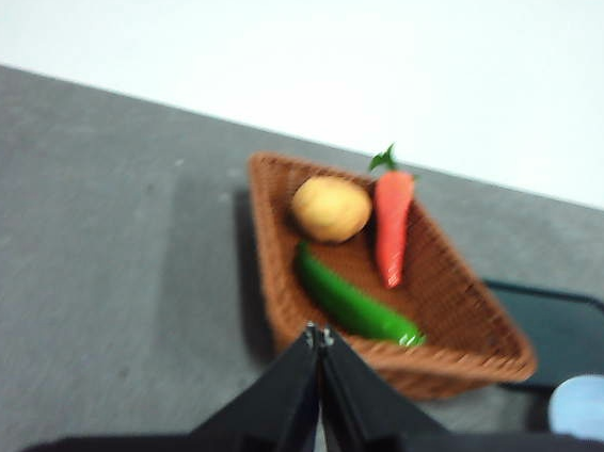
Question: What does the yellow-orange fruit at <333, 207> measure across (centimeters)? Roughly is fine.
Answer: 7 centimeters

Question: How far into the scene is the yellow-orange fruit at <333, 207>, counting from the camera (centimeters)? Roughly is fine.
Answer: 45 centimeters

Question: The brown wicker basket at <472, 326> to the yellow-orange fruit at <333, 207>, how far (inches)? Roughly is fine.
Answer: 6 inches

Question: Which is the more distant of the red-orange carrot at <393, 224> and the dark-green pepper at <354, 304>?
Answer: the red-orange carrot

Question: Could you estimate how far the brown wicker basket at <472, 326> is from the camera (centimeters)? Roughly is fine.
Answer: 39 centimeters

